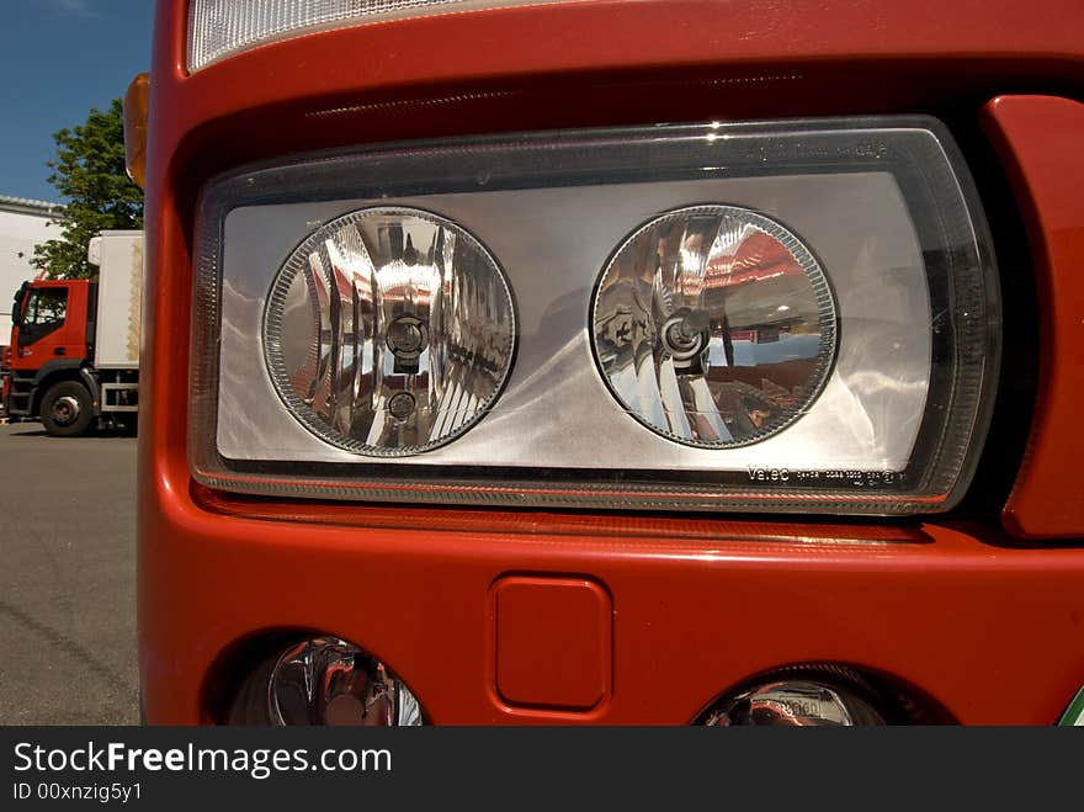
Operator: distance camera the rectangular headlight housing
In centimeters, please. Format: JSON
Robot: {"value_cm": 55.1}
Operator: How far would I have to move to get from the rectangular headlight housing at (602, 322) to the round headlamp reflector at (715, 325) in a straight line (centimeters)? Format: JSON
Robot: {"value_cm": 6.4}
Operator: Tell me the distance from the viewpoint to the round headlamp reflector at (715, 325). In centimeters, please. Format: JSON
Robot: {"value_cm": 54.1}
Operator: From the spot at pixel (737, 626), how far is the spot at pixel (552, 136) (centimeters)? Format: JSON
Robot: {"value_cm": 29.2}
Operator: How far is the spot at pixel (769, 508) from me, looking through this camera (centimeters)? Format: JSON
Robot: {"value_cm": 53.8}
